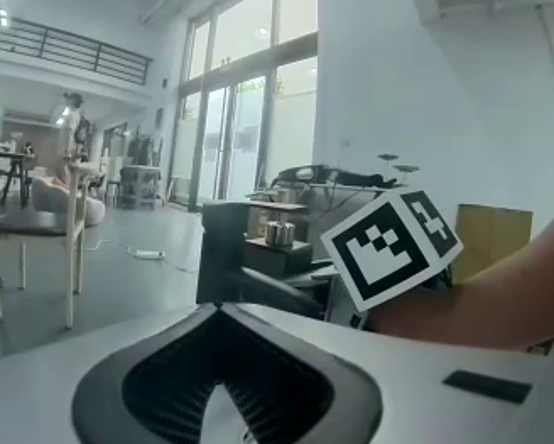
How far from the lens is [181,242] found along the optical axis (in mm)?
2415

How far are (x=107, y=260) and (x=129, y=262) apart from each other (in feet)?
0.53

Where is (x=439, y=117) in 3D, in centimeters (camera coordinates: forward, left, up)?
(202.9, -145.9, 84.6)

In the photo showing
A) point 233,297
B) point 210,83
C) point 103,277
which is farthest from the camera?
point 210,83

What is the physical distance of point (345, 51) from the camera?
7.934 ft

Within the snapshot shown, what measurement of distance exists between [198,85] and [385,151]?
369.9 centimetres

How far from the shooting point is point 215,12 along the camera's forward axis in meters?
3.95

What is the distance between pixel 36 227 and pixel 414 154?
8.771ft

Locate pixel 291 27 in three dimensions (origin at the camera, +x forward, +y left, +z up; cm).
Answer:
(311.3, -34.4, 276.3)

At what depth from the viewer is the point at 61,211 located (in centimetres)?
189.9

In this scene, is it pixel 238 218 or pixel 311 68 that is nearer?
pixel 238 218

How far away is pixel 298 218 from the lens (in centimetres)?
258.3

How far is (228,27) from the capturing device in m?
3.84

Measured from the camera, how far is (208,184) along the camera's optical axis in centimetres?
422.2

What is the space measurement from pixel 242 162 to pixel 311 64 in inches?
67.56

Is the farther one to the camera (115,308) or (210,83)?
(210,83)

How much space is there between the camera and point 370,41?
7.391 feet

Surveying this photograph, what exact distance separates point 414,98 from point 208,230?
101.68 inches

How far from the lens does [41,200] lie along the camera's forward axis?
1.86 meters

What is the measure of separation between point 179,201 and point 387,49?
4.21 m

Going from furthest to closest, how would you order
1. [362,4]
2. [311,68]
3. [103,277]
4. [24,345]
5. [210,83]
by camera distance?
[210,83] → [311,68] → [362,4] → [103,277] → [24,345]

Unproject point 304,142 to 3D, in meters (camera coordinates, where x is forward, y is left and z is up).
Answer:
(3.169, -0.375, 0.989)

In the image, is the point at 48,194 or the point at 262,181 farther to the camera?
the point at 262,181
